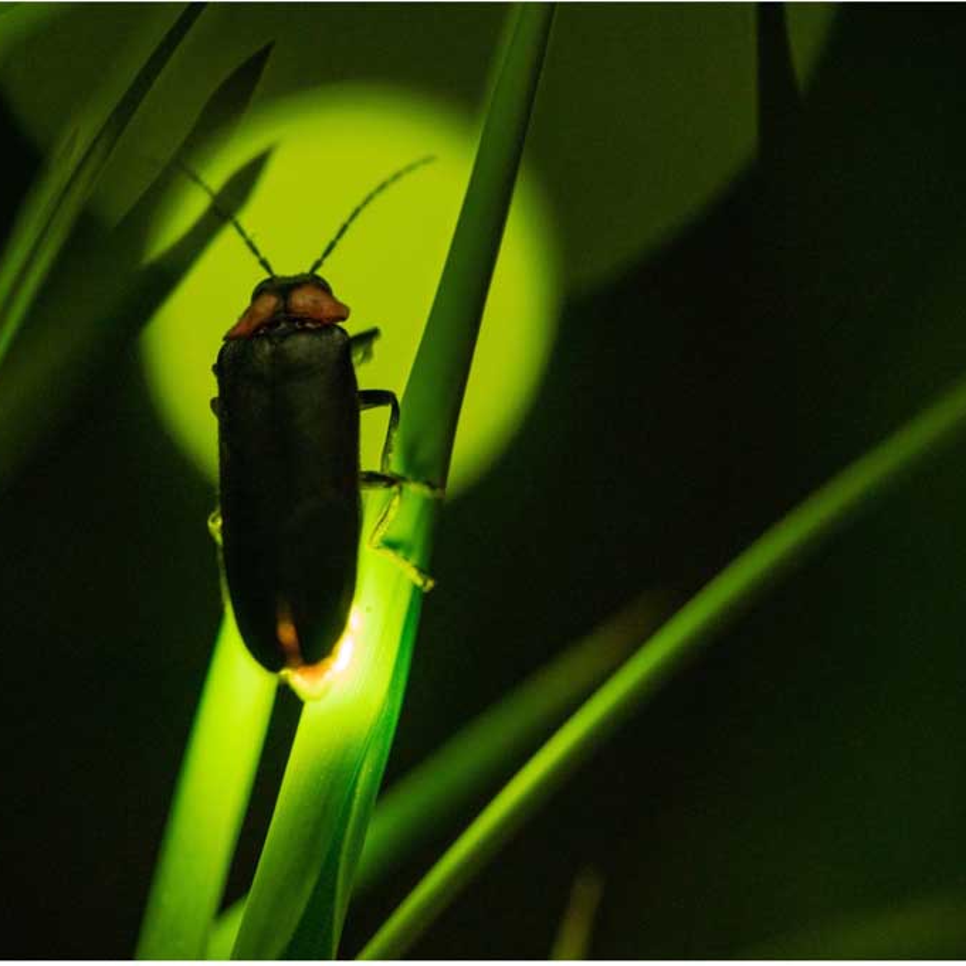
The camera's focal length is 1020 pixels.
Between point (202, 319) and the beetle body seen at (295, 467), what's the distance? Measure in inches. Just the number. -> 0.8
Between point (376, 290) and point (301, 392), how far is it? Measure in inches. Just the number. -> 0.6
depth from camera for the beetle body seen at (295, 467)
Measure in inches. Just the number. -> 1.3
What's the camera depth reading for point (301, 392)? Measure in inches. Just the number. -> 1.4
